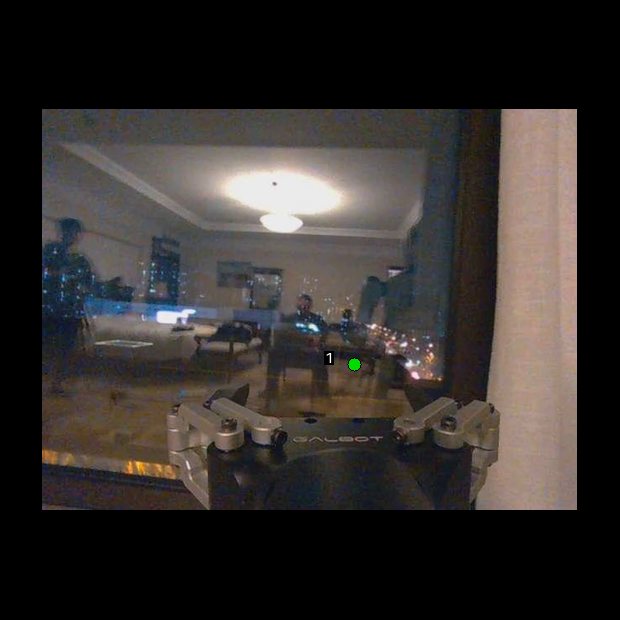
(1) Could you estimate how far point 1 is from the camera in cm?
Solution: 81 cm
